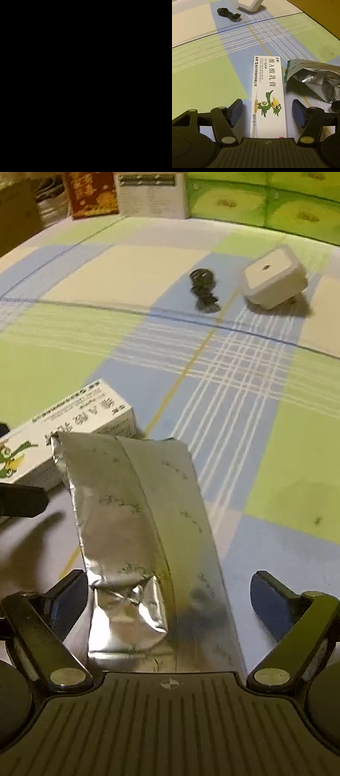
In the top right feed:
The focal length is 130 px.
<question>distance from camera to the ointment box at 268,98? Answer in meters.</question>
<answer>0.145 meters</answer>
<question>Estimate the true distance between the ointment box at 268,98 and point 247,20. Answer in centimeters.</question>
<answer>22.7 centimeters</answer>
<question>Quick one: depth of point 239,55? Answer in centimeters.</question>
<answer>23.1 centimeters</answer>
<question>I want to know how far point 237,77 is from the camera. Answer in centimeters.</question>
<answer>20.6 centimeters</answer>
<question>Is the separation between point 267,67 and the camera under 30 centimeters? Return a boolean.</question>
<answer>True</answer>
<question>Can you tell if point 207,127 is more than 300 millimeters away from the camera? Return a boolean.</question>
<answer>False</answer>
